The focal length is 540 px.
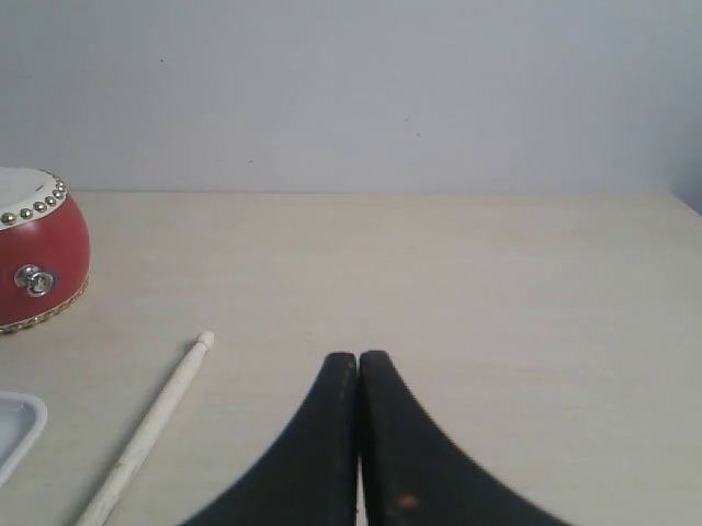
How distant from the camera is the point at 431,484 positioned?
0.069 metres

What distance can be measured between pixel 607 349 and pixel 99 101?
23.14 inches

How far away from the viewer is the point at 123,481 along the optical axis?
0.307 m

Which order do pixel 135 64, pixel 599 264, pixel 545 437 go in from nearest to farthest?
1. pixel 545 437
2. pixel 599 264
3. pixel 135 64

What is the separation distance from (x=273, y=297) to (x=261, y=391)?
11.7 centimetres

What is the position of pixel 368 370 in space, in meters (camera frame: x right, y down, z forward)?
(0.004, 0.025, 0.105)

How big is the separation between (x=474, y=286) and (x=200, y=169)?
0.374 m

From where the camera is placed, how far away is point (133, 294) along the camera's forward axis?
0.487 metres

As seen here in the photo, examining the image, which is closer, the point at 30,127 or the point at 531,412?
the point at 531,412

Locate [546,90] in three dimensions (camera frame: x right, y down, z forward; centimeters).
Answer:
(22.3, -17.0, 61.6)

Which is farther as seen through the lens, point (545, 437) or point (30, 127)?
point (30, 127)

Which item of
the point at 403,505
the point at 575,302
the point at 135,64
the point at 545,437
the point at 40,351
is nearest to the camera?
the point at 403,505

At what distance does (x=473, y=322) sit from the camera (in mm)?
453

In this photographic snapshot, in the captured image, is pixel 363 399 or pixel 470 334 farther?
pixel 470 334

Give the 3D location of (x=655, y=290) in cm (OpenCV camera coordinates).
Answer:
(27.7, 4.6, 49.4)

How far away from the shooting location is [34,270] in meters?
0.417

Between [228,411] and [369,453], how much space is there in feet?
0.976

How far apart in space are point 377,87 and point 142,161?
305 mm

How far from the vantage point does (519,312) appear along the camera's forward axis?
0.465 metres

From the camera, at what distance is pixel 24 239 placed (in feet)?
1.338

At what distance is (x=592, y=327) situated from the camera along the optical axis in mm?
447

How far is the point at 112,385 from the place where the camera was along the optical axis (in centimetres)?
38.6

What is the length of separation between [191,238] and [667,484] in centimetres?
46.4
